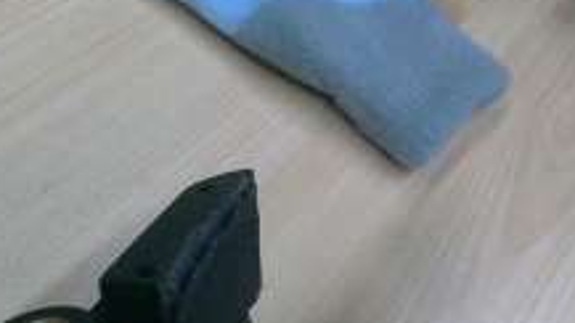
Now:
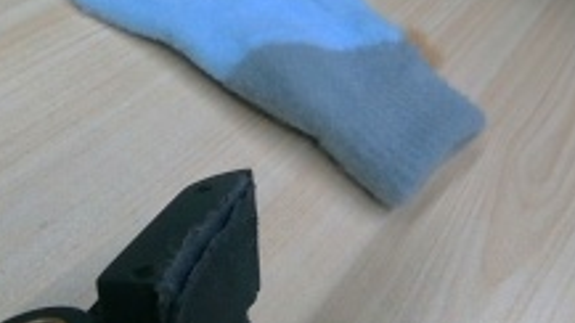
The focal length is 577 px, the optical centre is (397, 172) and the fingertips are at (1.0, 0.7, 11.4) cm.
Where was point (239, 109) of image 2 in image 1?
[250, 66]
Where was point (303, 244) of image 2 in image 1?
[318, 208]
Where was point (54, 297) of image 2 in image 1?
[57, 263]
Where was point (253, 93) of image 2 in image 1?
[264, 49]
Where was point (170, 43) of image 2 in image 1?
out of view
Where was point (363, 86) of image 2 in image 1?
[381, 41]
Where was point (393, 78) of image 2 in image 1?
[413, 32]
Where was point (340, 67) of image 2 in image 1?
[357, 21]
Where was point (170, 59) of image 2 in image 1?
[177, 12]
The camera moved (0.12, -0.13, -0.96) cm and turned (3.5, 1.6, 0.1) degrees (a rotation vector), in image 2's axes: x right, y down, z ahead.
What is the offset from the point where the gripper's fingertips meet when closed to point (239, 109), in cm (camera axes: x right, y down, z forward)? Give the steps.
Same point in image 1: (250, 66)
Lens distortion: small
With the camera's turn undone = (250, 66) rotated by (-3.5, -1.6, -0.1) degrees = (234, 102)
Parallax in y = 102 - 109 = -7 px, too small to triangulate
Depth ≈ 17.8 cm
Right of the camera = (x - centre x) × depth / focal length = (239 - 397) × 17.8 / 577 = -4.9 cm
Down from the camera = (y - centre y) × depth / focal length = (109 - 172) × 17.8 / 577 = -1.9 cm
From the fingertips = (right, down, depth) - fingertips = (-4.9, -1.9, 17.8) - (1.0, 0.7, 11.4) = (-5.9, -2.6, 6.4) cm
If I closed now, would that point be between the fingertips? no
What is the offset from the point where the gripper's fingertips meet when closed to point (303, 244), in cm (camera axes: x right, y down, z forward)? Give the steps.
Same point in image 1: (318, 208)
Lens distortion: small
With the camera's turn undone = (318, 208) rotated by (-3.5, -1.6, -0.1) degrees = (301, 244)
Parallax in x = 301 - 303 = -2 px, too small to triangulate
Depth ≈ 16.0 cm
Right of the camera = (x - centre x) × depth / focal length = (303 - 397) × 16.0 / 577 = -2.6 cm
Down from the camera = (y - centre y) × depth / focal length = (244 - 172) × 16.0 / 577 = 2.0 cm
From the fingertips = (right, down, depth) - fingertips = (-2.6, 2.0, 16.0) - (1.0, 0.7, 11.4) = (-3.6, 1.3, 4.6) cm
If I closed now, would that point be between the fingertips? no
